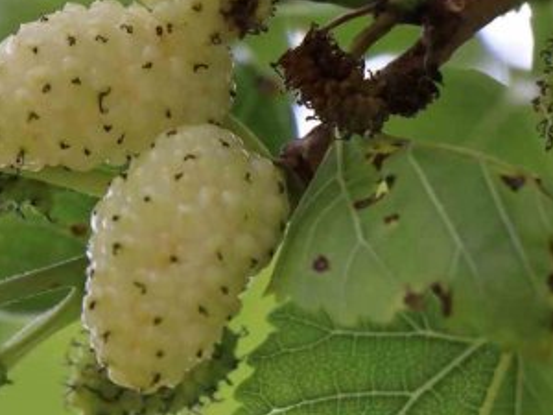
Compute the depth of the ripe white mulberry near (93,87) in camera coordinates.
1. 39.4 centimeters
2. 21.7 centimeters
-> 2.
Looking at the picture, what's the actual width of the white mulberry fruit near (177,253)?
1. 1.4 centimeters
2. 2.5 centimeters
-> 1.
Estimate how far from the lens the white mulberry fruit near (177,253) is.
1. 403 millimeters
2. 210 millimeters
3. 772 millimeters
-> 2.
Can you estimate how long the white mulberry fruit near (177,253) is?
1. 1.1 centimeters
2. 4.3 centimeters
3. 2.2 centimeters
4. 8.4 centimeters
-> 3.
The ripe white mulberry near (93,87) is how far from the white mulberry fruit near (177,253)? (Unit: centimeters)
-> 1.7 centimeters
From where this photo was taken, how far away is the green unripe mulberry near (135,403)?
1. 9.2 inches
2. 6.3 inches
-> 1.
